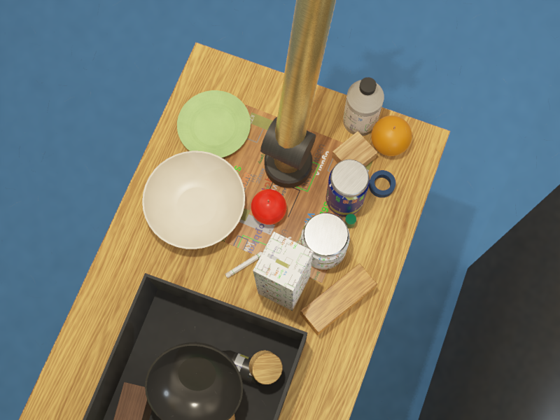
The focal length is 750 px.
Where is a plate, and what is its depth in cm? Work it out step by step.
Pixel: (213, 123)
Edges: (178, 115), (249, 129)
Apparent size = √((249 - 178)² + (129 - 115)²) = 72 px
Physical size ≈ 14.6 cm
Depth = focal length · physical size / apparent size = 750 · 14.6 / 72 = 152.1 cm
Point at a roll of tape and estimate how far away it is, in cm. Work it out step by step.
Pixel: (388, 178)
Edges: (376, 196), (388, 171)
Apparent size = √((388 - 376)² + (196 - 171)²) = 28 px
Physical size ≈ 5.5 cm
Depth = focal length · physical size / apparent size = 750 · 5.5 / 28 = 147.3 cm
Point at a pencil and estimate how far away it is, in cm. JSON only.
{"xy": [243, 264], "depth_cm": 141.3}
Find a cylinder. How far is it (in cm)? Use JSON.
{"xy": [350, 220], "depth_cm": 141.4}
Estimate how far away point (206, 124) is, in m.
1.500
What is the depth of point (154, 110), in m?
2.528
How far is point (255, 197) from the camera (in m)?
1.408
